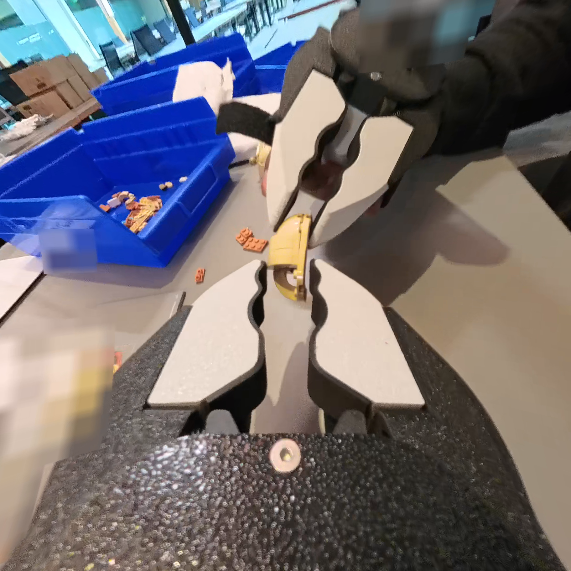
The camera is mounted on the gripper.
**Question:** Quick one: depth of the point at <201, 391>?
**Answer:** It's about 65 millimeters away.

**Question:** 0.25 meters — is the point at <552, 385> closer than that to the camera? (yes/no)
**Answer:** Yes.

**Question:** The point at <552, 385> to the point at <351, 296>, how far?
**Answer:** It comes to 134 millimeters.

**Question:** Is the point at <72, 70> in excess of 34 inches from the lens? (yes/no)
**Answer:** Yes.

